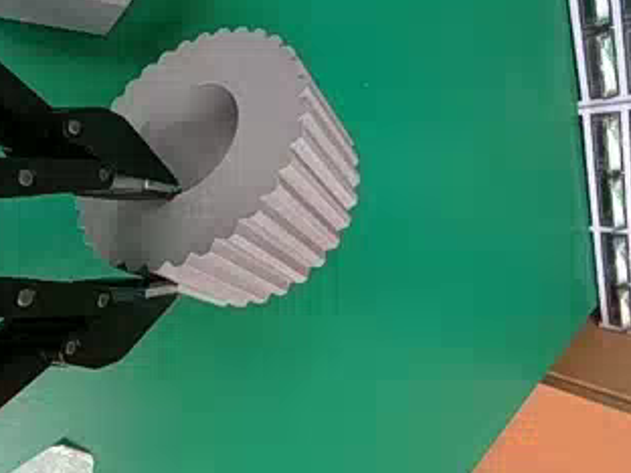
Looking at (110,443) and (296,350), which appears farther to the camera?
(296,350)

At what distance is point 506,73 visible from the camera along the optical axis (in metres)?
0.420

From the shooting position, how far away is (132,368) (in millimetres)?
237

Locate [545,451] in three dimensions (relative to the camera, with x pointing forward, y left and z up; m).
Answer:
(0.613, -0.340, -0.320)

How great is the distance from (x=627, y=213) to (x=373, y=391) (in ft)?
1.358

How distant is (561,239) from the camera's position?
52.1cm

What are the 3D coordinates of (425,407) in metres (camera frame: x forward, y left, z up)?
(0.388, -0.100, -0.155)

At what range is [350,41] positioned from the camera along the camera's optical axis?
1.002 ft

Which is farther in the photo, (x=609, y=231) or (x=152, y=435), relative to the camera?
(x=609, y=231)

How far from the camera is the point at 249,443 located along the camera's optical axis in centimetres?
28.2

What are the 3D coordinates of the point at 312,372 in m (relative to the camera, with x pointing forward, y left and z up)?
(0.308, 0.001, -0.096)

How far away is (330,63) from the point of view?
0.297 m

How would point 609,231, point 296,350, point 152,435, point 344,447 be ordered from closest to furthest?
point 152,435, point 296,350, point 344,447, point 609,231

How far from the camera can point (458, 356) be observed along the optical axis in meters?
0.412

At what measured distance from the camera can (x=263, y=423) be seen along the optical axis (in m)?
0.288

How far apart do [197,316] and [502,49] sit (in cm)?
37.5

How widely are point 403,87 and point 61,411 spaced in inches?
11.87

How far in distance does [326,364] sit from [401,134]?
0.185 metres

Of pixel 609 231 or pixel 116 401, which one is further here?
pixel 609 231

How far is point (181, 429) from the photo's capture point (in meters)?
0.255

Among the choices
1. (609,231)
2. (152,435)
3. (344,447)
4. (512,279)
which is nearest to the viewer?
(152,435)

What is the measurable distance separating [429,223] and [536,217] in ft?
0.628

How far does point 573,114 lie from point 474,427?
1.272 feet
